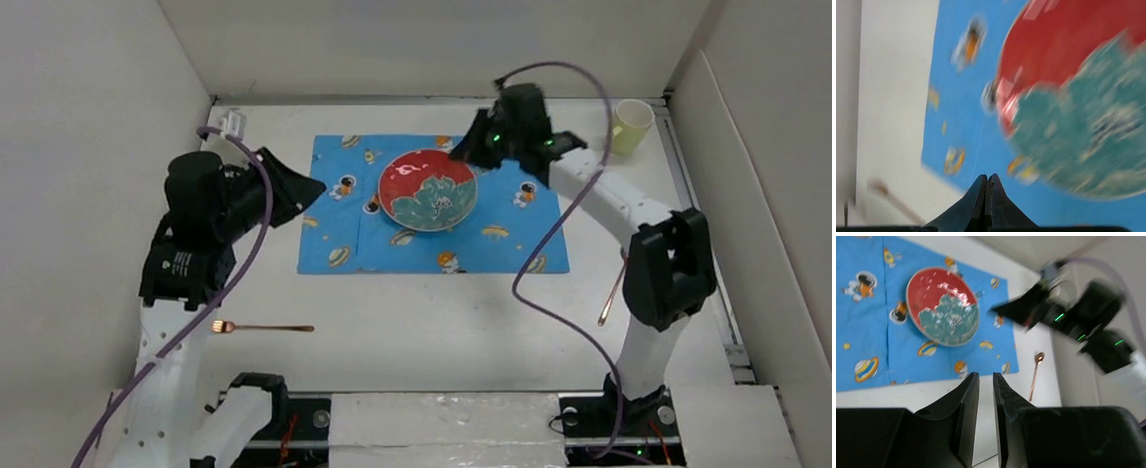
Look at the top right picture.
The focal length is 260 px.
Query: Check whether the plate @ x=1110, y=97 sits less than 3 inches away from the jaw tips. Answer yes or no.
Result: No.
